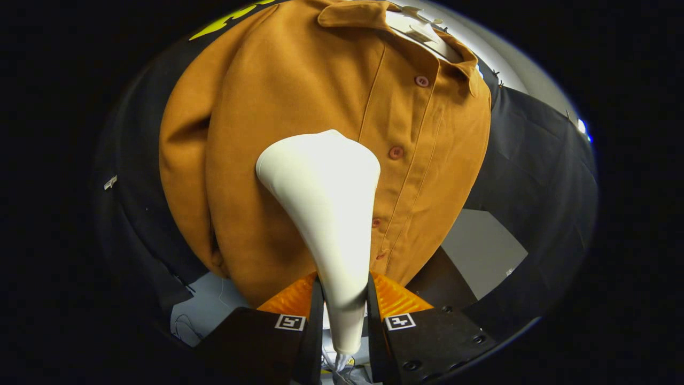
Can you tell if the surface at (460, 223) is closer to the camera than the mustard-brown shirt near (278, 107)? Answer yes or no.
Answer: no
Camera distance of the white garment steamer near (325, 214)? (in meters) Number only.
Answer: 0.112
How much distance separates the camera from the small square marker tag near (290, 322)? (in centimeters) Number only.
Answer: 6.0
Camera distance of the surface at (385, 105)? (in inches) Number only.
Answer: 5.4
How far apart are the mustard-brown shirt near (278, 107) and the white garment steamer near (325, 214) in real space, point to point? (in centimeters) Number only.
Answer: 10.2
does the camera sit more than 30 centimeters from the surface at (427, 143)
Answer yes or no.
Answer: no
